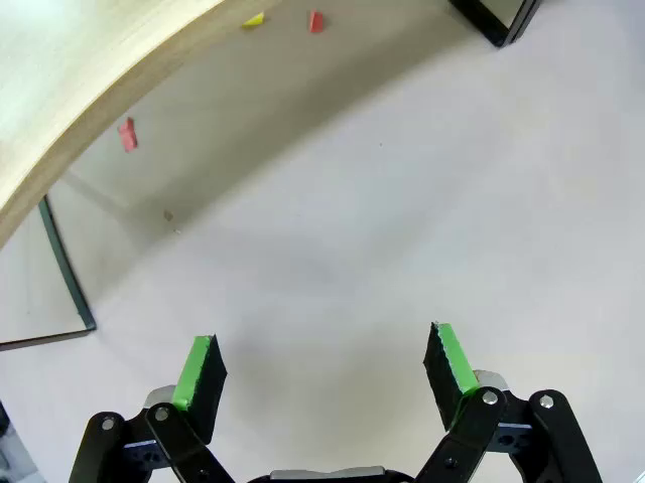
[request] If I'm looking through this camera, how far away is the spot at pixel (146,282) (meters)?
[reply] ~0.25 m.
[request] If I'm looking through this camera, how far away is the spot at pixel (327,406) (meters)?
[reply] ~0.23 m.
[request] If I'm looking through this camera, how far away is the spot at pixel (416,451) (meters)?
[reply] ~0.22 m.
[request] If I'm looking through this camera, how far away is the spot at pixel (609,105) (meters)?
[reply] ~0.22 m.
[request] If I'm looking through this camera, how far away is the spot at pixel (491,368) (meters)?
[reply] ~0.22 m.
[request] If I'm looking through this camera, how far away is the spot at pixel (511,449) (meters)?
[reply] ~0.09 m.
